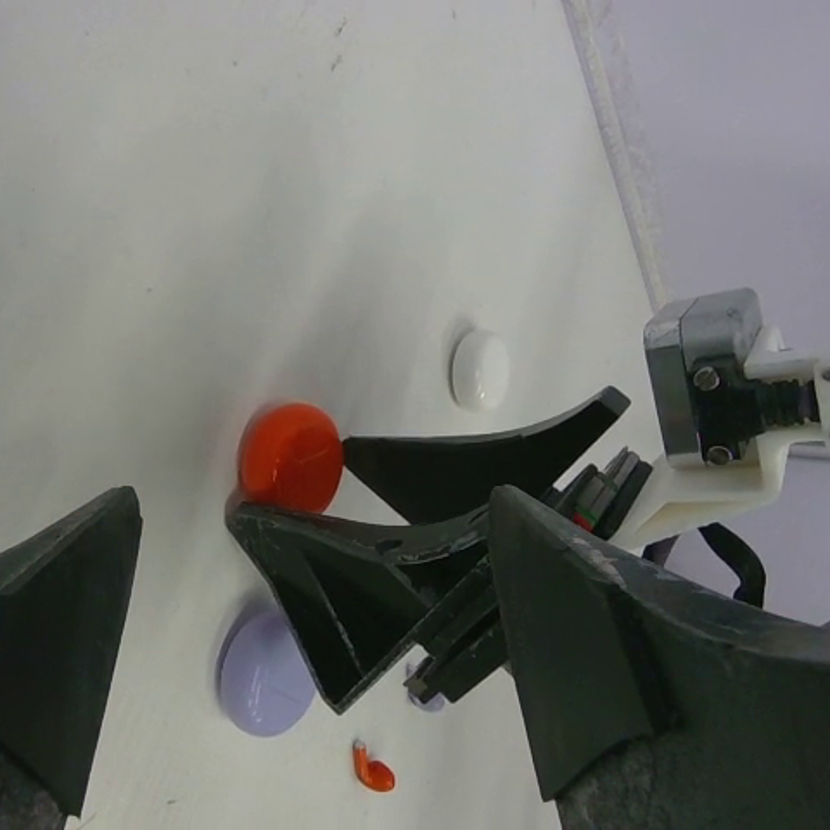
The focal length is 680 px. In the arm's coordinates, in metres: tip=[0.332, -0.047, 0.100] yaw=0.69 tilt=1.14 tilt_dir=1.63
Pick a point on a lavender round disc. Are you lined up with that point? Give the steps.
Lavender round disc: at (265, 675)
Spot straight below the gripper: (77, 467)
Offset right in the image: about 0.072 m
Offset up in the image: about -0.088 m
Image right, in the arm's axes = (cos(yaw), sin(yaw)) = (cos(0.69), sin(0.69)) = (0.771, 0.637)
Image up, in the arm's axes = (-sin(yaw), cos(yaw)) = (-0.637, 0.771)
Move = offset right * image right + offset up * image up = 0.072 * (0.771, 0.637) + (-0.088) * (-0.637, 0.771) = (0.112, -0.022) m
Goal = tip + move = (0.332, -0.047) + (0.112, -0.022) = (0.444, -0.069) m
Length of the move = sqrt(0.112^2 + (-0.022)^2) = 0.114 m
Lined up (within 0.02 m)? 0.114 >= 0.02, so no
